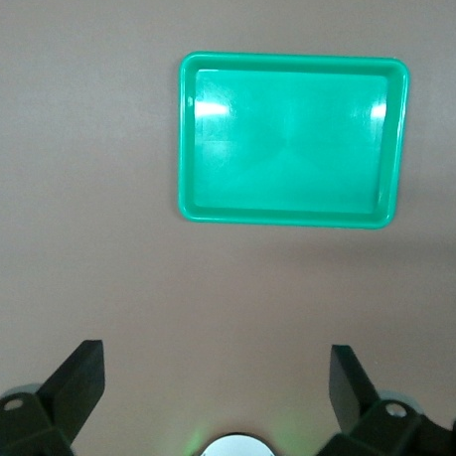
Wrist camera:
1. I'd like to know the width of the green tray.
approx. 339 millimeters
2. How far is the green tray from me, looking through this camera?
approx. 590 millimeters
